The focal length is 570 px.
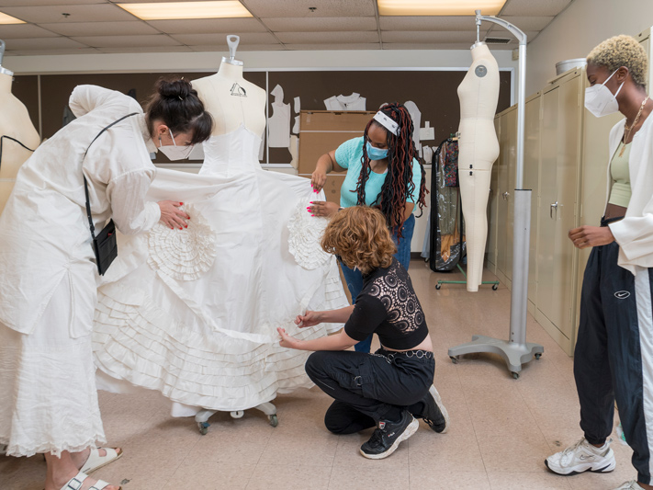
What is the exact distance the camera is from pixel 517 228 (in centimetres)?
305

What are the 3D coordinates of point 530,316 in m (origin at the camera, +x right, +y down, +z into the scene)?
(1.51, 0.53, 4.21)

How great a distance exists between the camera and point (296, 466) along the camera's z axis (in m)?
2.13

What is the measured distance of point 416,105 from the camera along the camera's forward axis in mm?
6450

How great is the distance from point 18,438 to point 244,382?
0.90 meters

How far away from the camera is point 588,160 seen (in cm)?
303

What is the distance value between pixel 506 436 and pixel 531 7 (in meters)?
3.80

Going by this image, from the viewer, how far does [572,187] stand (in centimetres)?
324

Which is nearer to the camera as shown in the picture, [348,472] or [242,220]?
[348,472]

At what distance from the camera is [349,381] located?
7.10ft

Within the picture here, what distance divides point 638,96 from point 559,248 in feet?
5.86

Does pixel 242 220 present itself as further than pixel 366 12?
No

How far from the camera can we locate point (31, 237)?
1.71 m

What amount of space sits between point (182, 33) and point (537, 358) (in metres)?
4.64

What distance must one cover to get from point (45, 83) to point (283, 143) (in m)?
2.94

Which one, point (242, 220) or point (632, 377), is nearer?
point (632, 377)

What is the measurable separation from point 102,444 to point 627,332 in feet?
6.49

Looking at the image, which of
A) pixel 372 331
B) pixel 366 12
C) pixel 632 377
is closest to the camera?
pixel 632 377

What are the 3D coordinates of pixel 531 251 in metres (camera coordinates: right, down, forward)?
(1.47, 0.05, 4.09)

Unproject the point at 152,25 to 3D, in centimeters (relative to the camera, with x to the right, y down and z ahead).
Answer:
(-166, -210, 553)

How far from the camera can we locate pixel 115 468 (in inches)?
83.7

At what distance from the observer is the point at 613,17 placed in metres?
3.91

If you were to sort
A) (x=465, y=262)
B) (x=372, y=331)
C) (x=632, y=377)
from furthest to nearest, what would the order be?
(x=465, y=262)
(x=372, y=331)
(x=632, y=377)
